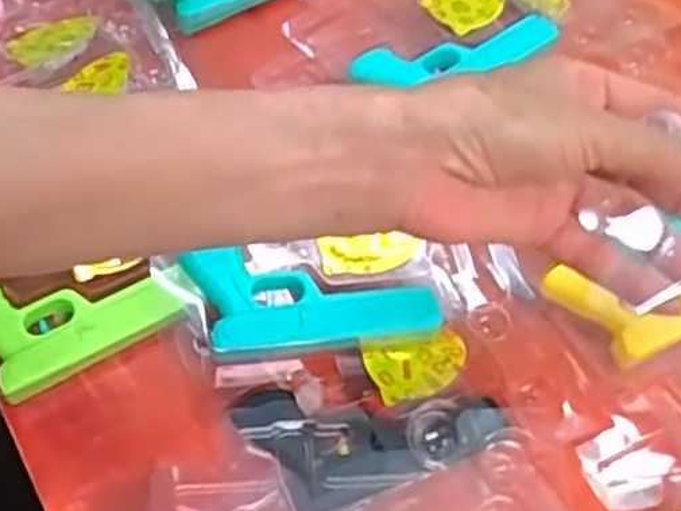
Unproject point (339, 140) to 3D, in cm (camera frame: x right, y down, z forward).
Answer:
(-0.1, -4.1, 30.4)

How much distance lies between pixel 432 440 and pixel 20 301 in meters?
0.202

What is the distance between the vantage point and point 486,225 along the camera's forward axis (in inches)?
12.86

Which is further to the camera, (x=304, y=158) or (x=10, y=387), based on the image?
(x=10, y=387)

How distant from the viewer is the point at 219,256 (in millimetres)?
389

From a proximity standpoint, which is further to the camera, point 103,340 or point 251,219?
point 103,340

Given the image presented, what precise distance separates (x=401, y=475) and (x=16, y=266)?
7.07 inches

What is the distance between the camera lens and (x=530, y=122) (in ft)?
1.021

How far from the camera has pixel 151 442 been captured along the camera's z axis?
0.383m

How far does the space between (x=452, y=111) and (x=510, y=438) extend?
0.154 m

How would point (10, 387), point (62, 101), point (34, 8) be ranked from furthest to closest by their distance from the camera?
point (34, 8) > point (10, 387) > point (62, 101)

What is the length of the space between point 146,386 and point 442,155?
18.7 cm

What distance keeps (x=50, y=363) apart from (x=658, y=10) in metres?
0.461

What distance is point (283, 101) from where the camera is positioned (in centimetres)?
30.1

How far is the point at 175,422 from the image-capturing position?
39.1 centimetres

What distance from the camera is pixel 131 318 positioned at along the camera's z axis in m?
0.390

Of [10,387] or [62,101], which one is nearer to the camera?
[62,101]

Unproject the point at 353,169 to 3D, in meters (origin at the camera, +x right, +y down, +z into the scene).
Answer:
(0.004, -0.031, 0.306)

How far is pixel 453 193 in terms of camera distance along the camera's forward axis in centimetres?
31.4

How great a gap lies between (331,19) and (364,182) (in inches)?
9.42

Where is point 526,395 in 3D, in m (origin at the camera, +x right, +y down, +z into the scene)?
(0.088, 0.068, 0.416)

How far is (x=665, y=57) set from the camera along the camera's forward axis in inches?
21.00

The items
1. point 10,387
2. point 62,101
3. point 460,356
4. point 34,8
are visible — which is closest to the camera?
point 62,101
